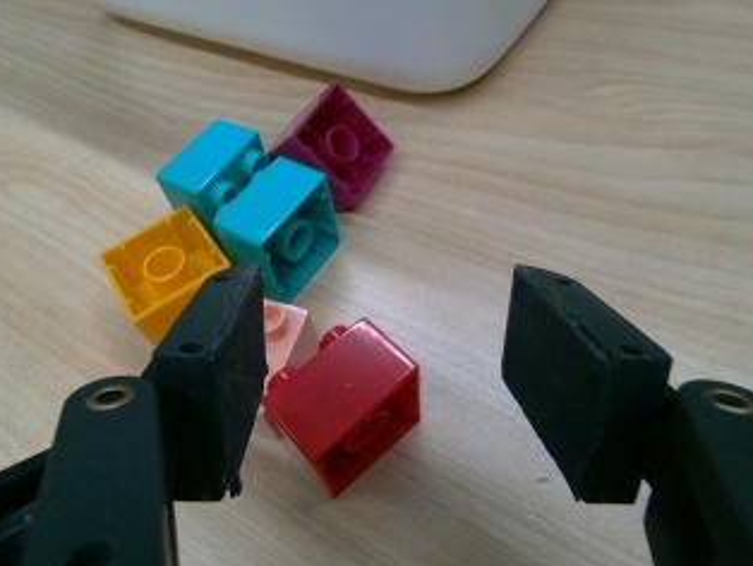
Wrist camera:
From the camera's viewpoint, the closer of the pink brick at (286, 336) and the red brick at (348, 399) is the red brick.
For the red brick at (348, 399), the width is 3.2 cm.
